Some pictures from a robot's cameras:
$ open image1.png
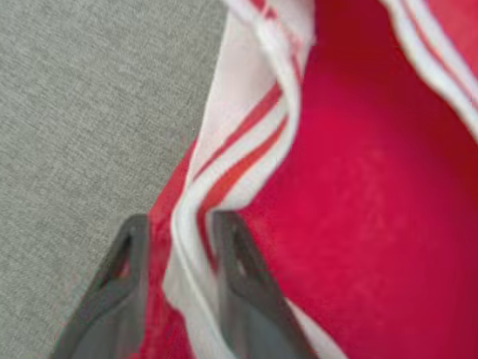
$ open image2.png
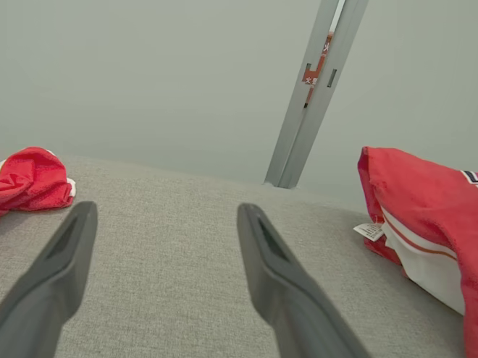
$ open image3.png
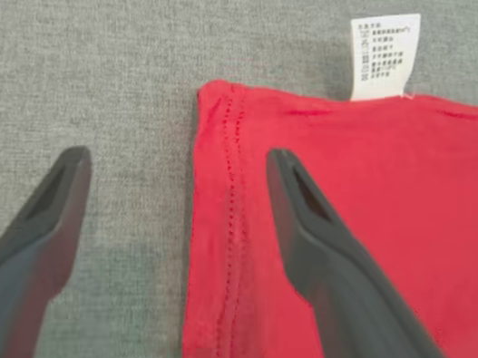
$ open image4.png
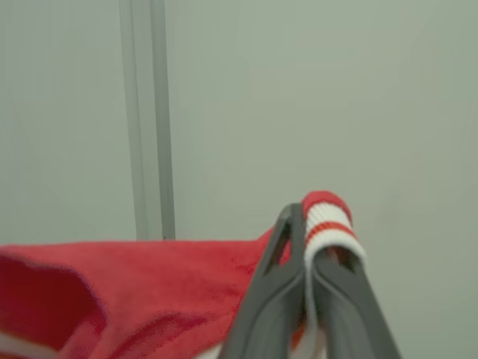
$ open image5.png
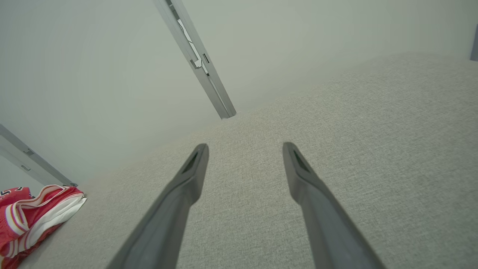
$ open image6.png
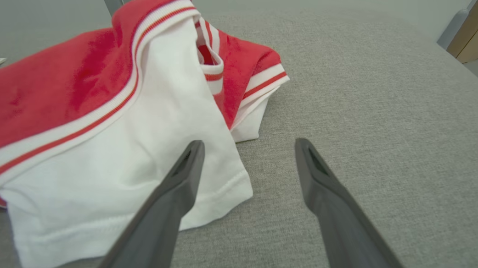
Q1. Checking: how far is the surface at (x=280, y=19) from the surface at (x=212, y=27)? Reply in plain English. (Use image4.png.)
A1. Around 17.2 centimetres.

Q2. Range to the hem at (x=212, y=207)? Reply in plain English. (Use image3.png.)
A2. I'd estimate 15.7 centimetres.

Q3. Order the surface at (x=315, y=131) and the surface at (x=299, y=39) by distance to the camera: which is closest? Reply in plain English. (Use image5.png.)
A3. That's the surface at (x=315, y=131).

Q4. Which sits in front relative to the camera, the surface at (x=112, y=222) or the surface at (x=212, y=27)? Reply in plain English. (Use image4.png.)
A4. The surface at (x=212, y=27), by the look of it.

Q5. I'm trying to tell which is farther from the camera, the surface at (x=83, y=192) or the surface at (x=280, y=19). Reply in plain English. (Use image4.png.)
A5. The surface at (x=83, y=192), by depth.

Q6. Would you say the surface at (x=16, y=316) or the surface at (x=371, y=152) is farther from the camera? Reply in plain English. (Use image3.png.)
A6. The farther one is the surface at (x=371, y=152).

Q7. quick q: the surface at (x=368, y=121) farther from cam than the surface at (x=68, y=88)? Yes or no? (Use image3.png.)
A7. Yes.

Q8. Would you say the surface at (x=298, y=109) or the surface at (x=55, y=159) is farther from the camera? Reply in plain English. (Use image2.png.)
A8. The surface at (x=298, y=109) is farther.

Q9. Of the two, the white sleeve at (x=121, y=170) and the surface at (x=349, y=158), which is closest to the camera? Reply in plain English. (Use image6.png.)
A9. The white sleeve at (x=121, y=170), by the look of it.

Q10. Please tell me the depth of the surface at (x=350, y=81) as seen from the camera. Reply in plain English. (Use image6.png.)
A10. About 22.6 centimetres from the camera.

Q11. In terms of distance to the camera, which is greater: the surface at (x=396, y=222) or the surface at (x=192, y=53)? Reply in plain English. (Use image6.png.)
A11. The surface at (x=396, y=222) lies farther out.

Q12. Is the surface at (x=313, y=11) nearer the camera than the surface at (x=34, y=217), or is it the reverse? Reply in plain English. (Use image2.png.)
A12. The closer one is the surface at (x=34, y=217).

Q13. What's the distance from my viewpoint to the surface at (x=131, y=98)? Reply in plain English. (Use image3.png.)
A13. It's roughly 16.0 centimetres from the lens.

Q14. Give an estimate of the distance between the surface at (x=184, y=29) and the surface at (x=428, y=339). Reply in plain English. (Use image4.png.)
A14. Around 78.7 centimetres.

